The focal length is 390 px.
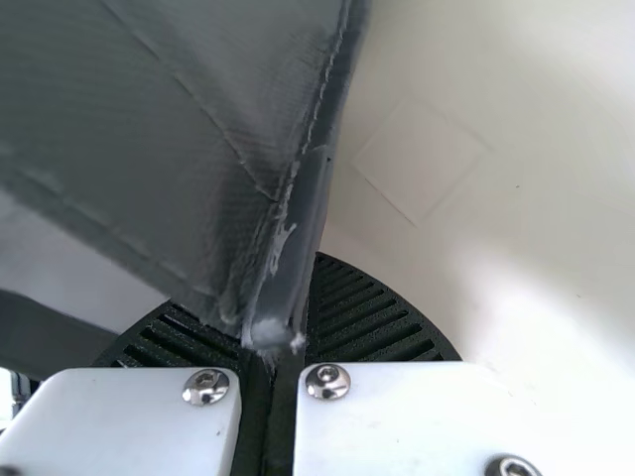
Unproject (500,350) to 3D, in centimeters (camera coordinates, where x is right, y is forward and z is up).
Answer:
(7.7, 16.3, -4.8)

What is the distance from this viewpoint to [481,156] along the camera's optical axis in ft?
0.621

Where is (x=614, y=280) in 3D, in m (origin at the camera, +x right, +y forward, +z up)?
(0.113, 0.147, -0.016)

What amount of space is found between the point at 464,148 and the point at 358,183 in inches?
2.39

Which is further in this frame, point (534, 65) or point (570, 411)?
point (534, 65)

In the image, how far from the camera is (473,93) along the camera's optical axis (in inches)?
7.85

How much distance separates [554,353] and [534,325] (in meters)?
0.012

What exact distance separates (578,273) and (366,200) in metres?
0.107

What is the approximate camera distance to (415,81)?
22.2cm

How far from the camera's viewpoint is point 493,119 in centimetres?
19.0

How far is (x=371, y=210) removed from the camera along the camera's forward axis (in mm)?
217

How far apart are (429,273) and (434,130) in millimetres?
77

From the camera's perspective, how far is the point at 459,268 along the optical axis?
182mm

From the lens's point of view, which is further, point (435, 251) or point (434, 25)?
point (434, 25)

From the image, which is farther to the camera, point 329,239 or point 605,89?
point 329,239

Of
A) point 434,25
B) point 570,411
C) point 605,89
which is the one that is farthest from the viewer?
point 434,25

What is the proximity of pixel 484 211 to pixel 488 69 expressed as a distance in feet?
0.251

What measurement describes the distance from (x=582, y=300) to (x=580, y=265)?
14 mm

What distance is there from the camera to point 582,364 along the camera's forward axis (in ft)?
0.480

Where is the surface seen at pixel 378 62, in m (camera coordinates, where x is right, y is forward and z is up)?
(0.037, 0.241, 0.108)

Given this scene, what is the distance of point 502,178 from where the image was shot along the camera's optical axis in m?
0.181

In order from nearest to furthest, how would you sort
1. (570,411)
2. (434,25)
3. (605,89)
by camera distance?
(570,411) < (605,89) < (434,25)

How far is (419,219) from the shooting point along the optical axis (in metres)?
0.200
